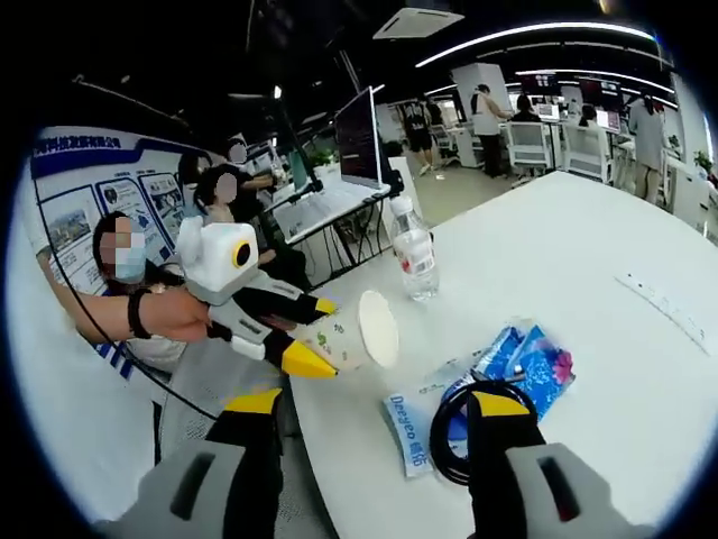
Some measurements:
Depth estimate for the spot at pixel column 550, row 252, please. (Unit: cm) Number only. 37.9
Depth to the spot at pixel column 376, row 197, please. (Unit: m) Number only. 0.496
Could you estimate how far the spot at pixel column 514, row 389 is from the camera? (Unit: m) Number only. 0.181
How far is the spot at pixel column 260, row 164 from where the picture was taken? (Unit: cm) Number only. 354.0
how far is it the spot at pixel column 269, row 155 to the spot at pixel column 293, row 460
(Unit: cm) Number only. 456.8
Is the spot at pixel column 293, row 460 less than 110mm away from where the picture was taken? no
